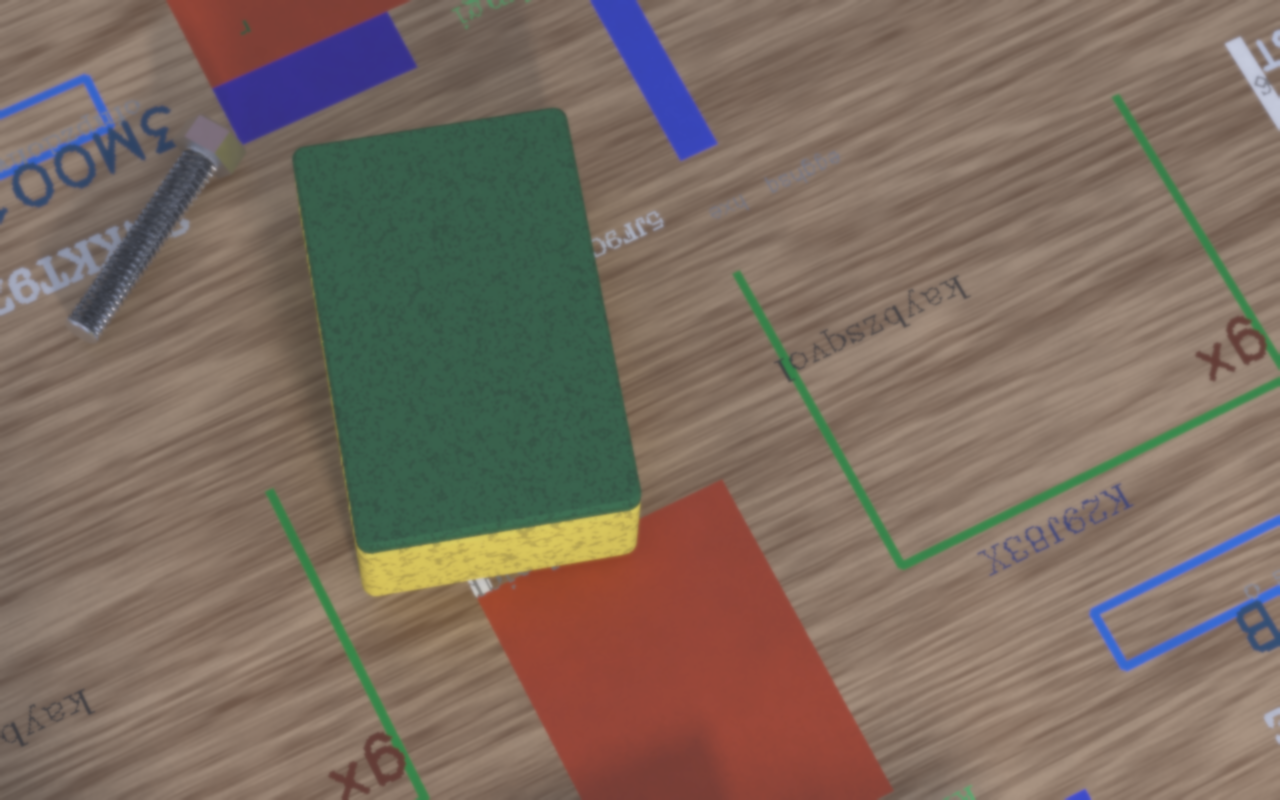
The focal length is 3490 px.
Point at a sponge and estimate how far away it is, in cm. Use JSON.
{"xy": [467, 351], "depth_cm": 84.2}
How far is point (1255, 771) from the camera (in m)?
0.854
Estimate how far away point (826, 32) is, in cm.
92.1
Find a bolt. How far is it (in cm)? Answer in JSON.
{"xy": [157, 221], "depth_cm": 88.2}
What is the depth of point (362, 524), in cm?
82.6
